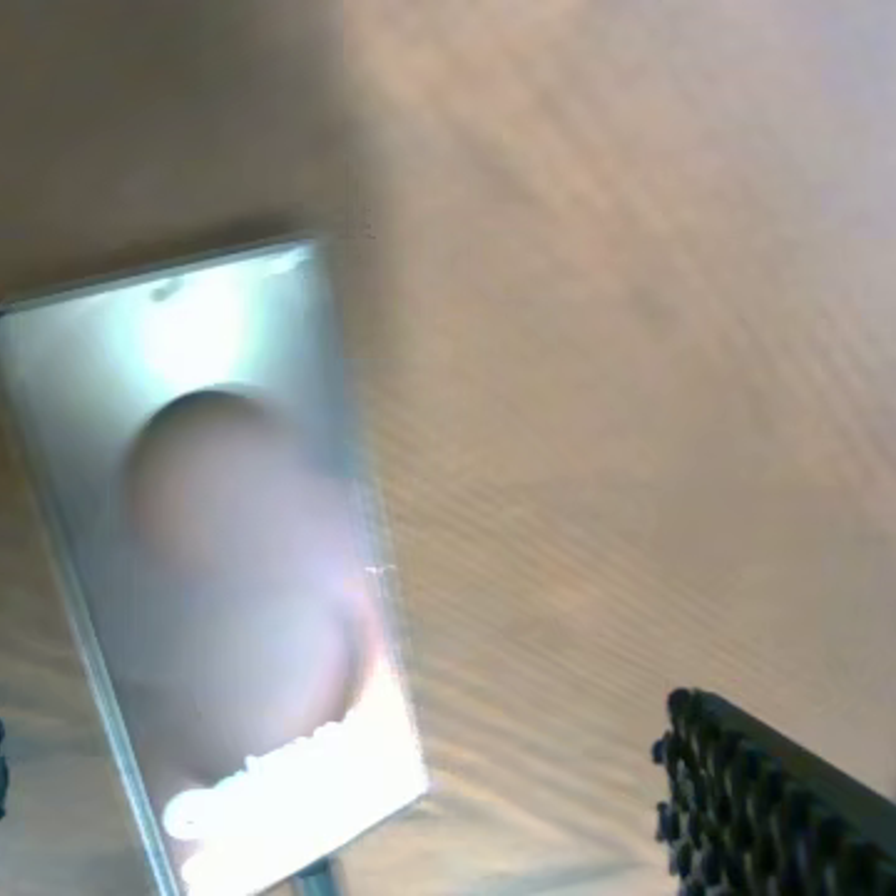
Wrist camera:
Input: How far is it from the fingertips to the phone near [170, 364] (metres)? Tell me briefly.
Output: 0.109 metres away.
